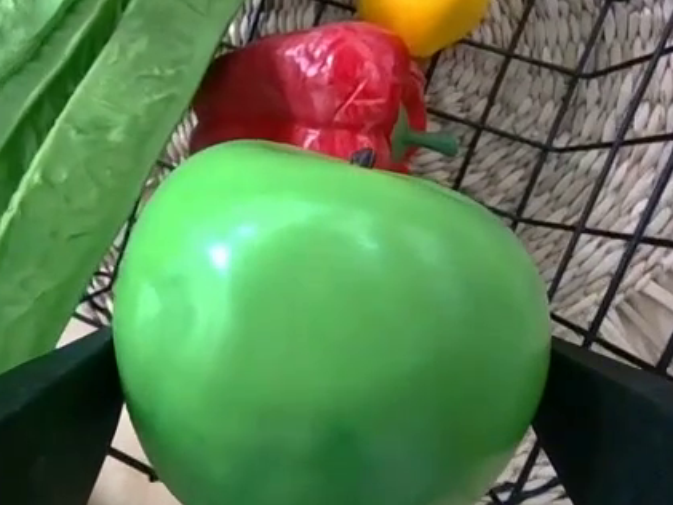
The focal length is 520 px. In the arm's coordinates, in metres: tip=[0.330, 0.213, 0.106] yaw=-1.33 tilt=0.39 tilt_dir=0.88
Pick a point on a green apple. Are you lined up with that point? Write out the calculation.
Green apple: at (330, 339)
Spot straight below the gripper: (334, 353)
Gap right in the picture ≈ 0.006 m
Gap up in the picture ≈ 0.010 m
Picture right, in the arm's axes = (cos(yaw), sin(yaw)) = (cos(-1.33), sin(-1.33)) = (0.238, -0.971)
Picture up, in the arm's axes = (-sin(yaw), cos(yaw)) = (0.971, 0.238)
Move = gap right × picture right + gap up × picture up = 0.006 × (0.238, -0.971) + 0.010 × (0.971, 0.238) = (0.011, -0.003) m
Goal = tip + move = (0.330, 0.213) + (0.011, -0.003) = (0.341, 0.210) m
Distance to move = √(0.011² + (-0.003)²) = 0.011 m
Lined up (within 0.02 m)? 0.011 < 0.02, so yes
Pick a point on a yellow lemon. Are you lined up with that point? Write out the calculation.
Yellow lemon: at (421, 0)
Spot straight below the gripper: (334, 353)
Gap right in the picture ≈ 0.019 m
Gap up in the picture ≈ 0.102 m
Picture right, in the arm's axes = (cos(yaw), sin(yaw)) = (cos(-1.33), sin(-1.33)) = (0.238, -0.971)
Picture up, in the arm's axes = (-sin(yaw), cos(yaw)) = (0.971, 0.238)
Move = gap right × picture right + gap up × picture up = 0.019 × (0.238, -0.971) + 0.102 × (0.971, 0.238) = (0.104, 0.006) m
Goal = tip + move = (0.330, 0.213) + (0.104, 0.006) = (0.434, 0.219) m
Distance to move = √(0.104² + 0.006²) = 0.104 m
Lined up (within 0.02 m)? 0.104 ≥ 0.02, so no
